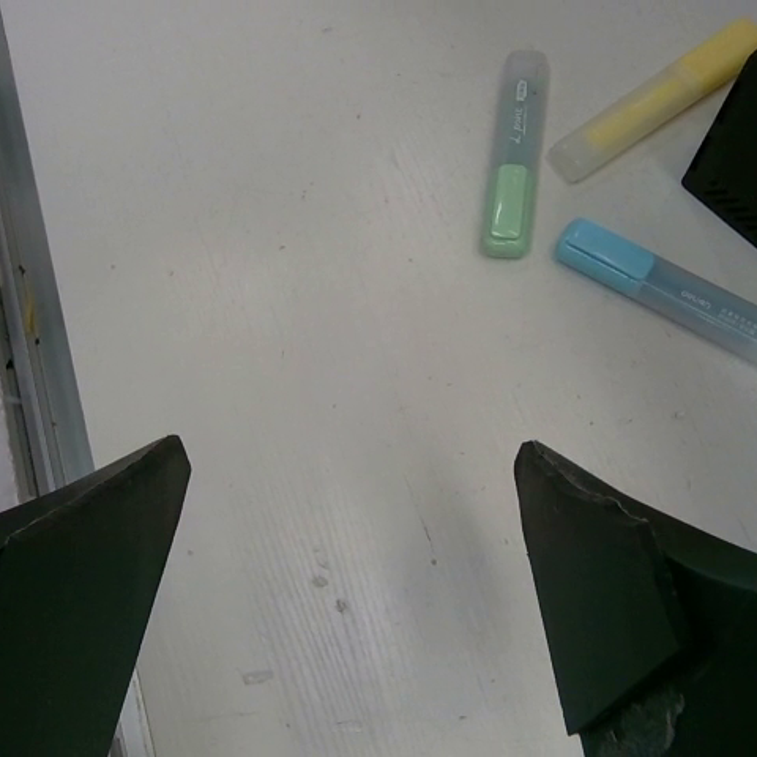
### Suppose the frame were flipped horizontally; would the green marker at pixel (524, 82) then be rightward of the blue marker at pixel (719, 316)?
yes

### If a spotlight sweeping sideways lit the blue marker at pixel (719, 316) first and then the green marker at pixel (524, 82), which way was it moving, left or right?
left

### Does a band rising from the image's bottom edge touch the blue marker at pixel (719, 316) before it touches the green marker at pixel (524, 82)?
yes

### If you crop this photo a little at a time from the bottom edge, which of the blue marker at pixel (719, 316) or the green marker at pixel (524, 82) gets cut off first?
the blue marker

